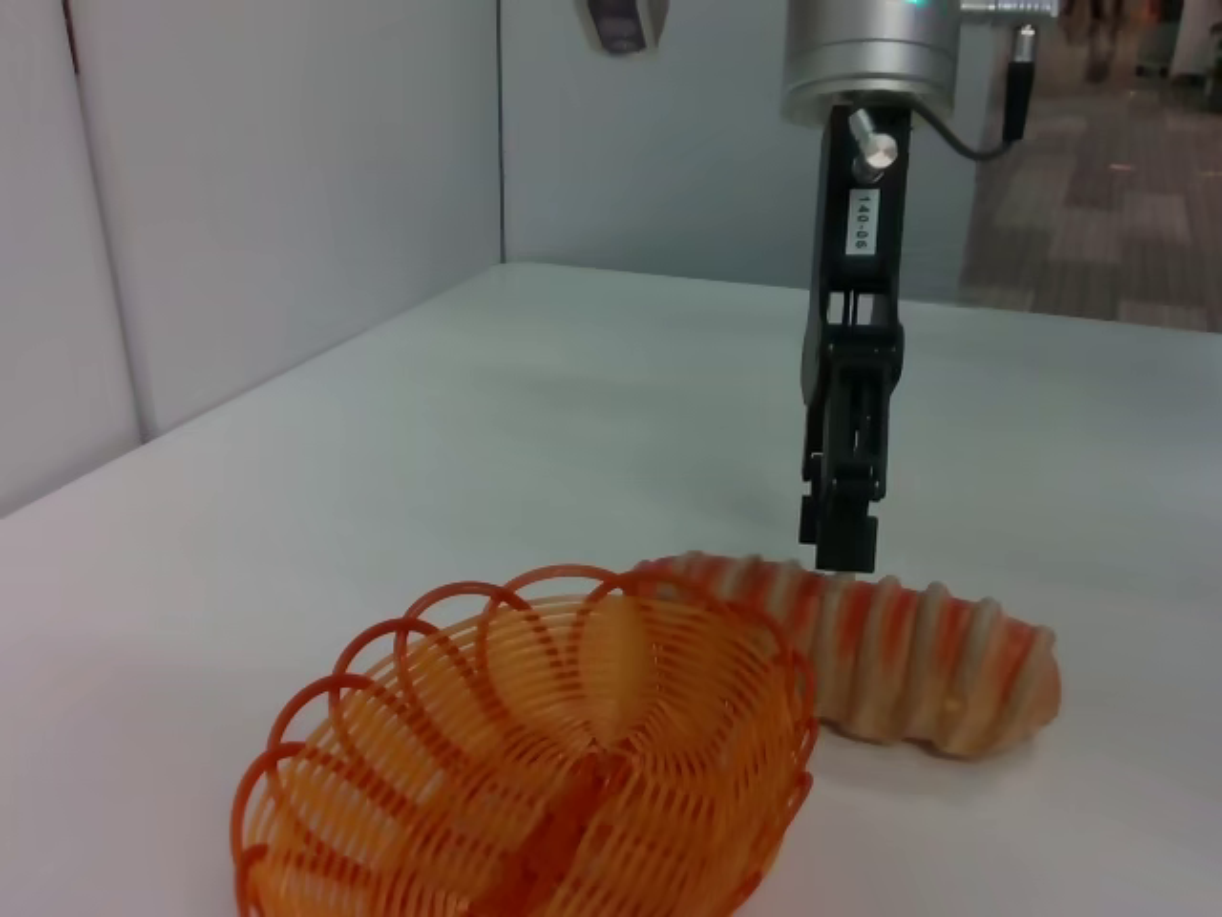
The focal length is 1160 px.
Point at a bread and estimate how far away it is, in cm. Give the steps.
Position in the image: (898, 644)
Edge pixels: (831, 726), (860, 580)
Span in pixels = sqrt((860 - 831)^2 + (726 - 580)^2) = 149 px
Physical span ≈ 4.9 cm
Distance from the camera = focal length * physical span / span in pixels = 1160 * 4.9 / 149 = 38.1 cm
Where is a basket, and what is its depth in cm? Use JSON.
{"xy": [537, 767], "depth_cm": 33.9}
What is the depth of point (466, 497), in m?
0.525
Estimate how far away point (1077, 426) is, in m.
0.598
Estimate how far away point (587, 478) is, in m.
0.544
